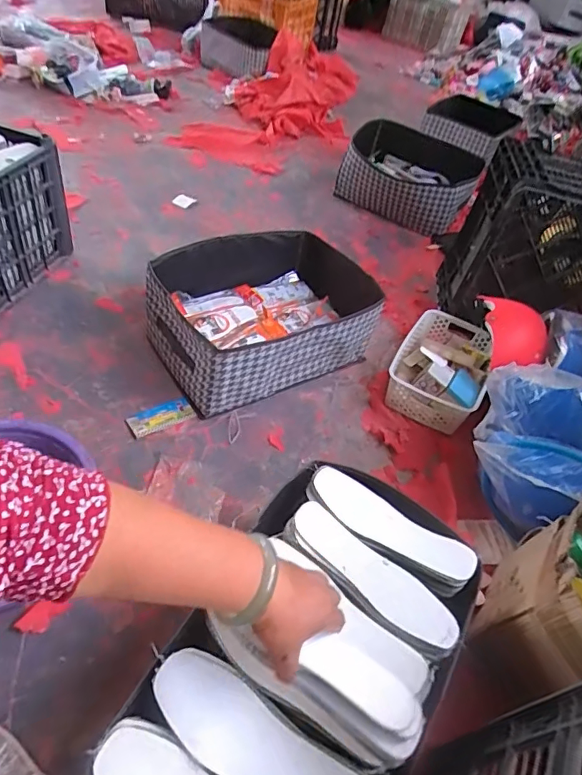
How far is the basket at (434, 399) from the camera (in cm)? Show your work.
Edge pixels: (463, 320), (418, 423)
Physical size ≈ 25.1 cm
Size in the image = √((463 - 418)² + (423 - 320)²) = 112 px
Focal length ≈ 500 px
Depth = focal length · physical size / size in the image = 500 · 25.1 / 112 = 112.1 cm
